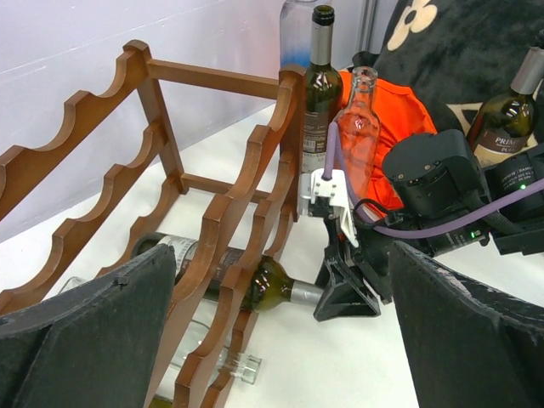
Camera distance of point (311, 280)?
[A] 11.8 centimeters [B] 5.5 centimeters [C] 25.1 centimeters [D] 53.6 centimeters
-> D
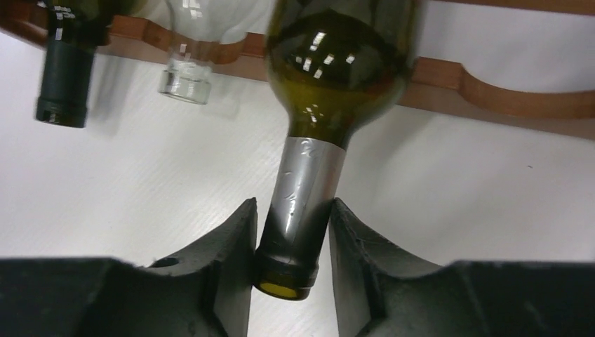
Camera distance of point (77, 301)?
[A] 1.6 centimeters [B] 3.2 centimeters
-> B
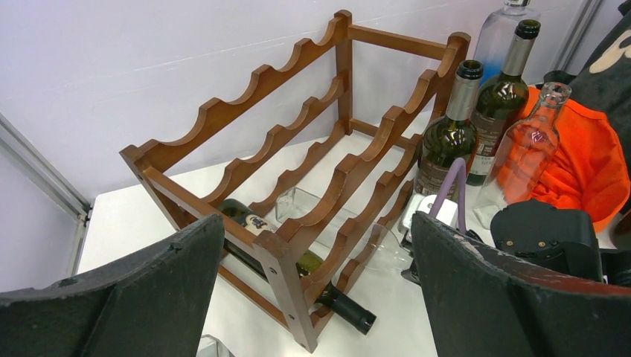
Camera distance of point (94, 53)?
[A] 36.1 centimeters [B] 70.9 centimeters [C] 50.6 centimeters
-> C
